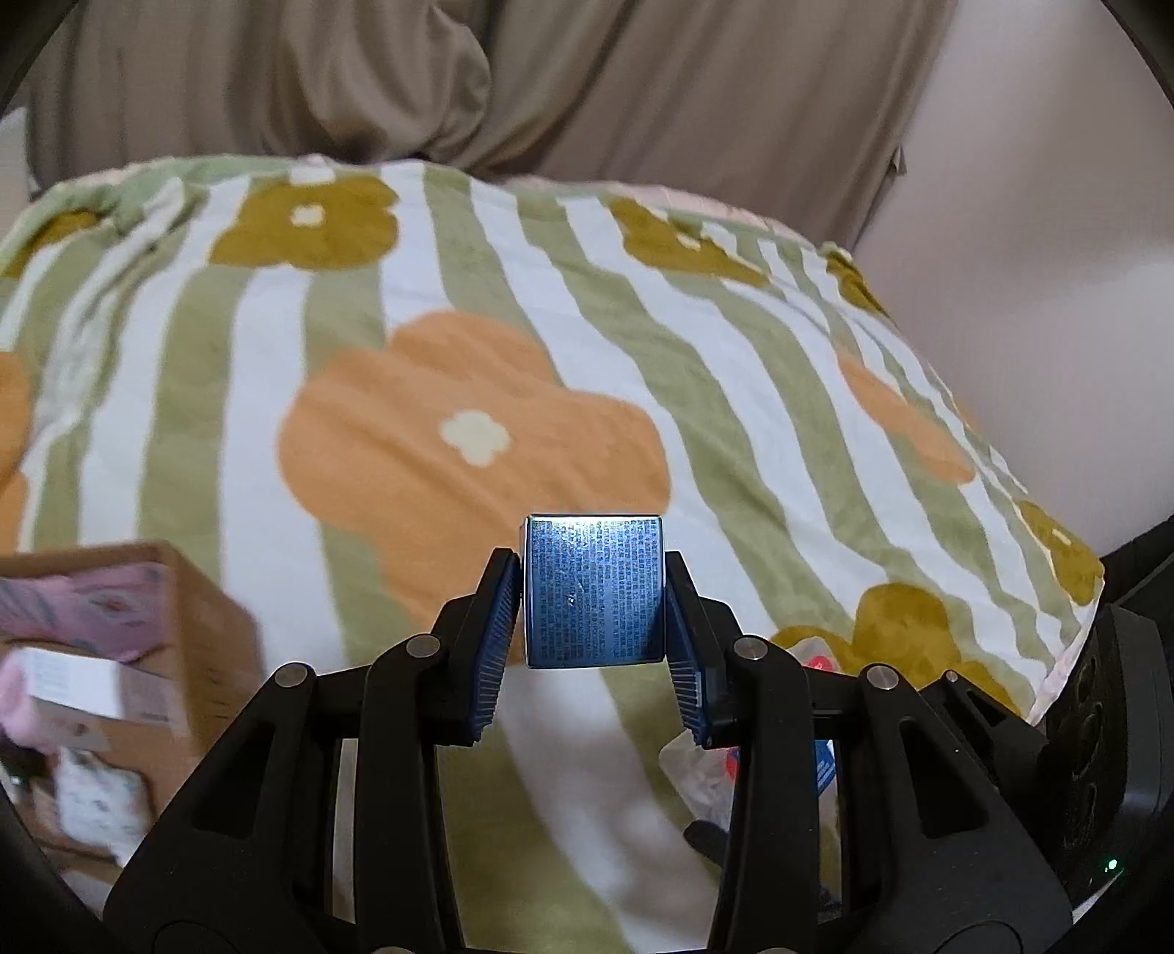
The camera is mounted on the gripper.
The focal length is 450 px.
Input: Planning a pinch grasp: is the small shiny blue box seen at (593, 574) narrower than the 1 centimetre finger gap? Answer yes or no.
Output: No.
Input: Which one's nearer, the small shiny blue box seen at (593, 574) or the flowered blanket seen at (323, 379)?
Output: The small shiny blue box.
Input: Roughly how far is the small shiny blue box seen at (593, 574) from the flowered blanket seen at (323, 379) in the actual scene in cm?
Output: 29.4 centimetres.
